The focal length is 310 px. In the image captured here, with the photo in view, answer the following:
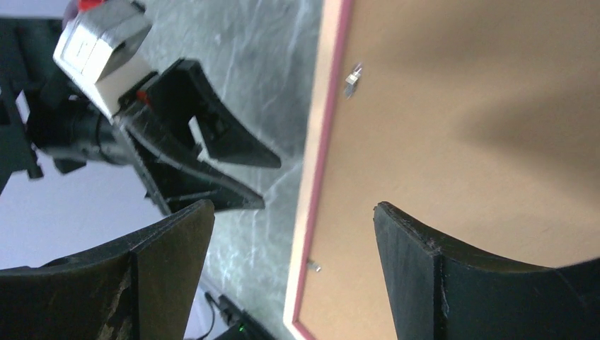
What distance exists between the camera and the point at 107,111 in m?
0.213

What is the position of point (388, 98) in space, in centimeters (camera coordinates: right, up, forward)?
(5.5, 4.6, 20.2)

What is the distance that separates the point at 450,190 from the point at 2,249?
0.691 meters

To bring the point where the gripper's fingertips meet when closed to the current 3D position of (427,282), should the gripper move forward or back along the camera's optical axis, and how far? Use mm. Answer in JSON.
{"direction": "back", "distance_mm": 64}

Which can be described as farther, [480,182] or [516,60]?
[480,182]

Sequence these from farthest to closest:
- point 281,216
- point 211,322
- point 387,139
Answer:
point 211,322, point 281,216, point 387,139

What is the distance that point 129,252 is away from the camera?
3.26 inches

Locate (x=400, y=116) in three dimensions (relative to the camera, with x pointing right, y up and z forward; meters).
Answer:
(0.062, 0.034, 0.200)

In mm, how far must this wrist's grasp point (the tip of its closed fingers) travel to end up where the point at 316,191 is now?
131

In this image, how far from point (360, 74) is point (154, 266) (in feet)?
0.574

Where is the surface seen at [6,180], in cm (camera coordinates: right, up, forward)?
(-22.4, -0.9, 22.8)

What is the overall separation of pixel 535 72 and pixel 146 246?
17.9 centimetres

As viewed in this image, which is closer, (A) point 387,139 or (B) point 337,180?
(A) point 387,139

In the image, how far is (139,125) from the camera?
0.205 metres

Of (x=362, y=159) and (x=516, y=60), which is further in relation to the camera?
(x=362, y=159)

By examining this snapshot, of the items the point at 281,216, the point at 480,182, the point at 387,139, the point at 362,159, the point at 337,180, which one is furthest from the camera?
the point at 281,216

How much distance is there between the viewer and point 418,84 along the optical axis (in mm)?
186

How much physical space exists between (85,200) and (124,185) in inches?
2.81

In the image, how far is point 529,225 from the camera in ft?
0.538

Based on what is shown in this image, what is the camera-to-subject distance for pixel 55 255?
1.842ft

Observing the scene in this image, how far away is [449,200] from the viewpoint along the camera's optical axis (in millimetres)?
190

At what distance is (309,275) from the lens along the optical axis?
328mm

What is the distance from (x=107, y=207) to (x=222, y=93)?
410 millimetres

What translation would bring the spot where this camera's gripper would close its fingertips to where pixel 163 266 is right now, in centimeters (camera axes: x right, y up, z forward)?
(-4.0, -1.3, -5.2)

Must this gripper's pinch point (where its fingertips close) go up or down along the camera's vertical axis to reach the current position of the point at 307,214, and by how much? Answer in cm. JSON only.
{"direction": "down", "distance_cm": 2.4}

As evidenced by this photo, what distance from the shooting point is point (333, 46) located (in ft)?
0.705

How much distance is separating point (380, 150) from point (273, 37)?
5.76 inches
